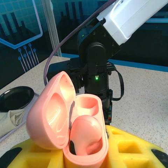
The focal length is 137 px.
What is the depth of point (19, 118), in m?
0.459
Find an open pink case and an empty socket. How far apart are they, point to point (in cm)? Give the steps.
Open pink case: at (52, 115), depth ≈ 6.3 cm
Empty socket: at (87, 105), depth ≈ 10.1 cm
Difference in the image plane ≈ 1.7 cm
Depth difference = 10.1 - 6.3 = 3.8 cm
Straight-line distance = sqrt(difference in the image plane^2 + depth difference^2) = sqrt(1.7^2 + 3.8^2) = 4.2 cm
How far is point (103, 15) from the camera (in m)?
0.221
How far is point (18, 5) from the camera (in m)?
0.650
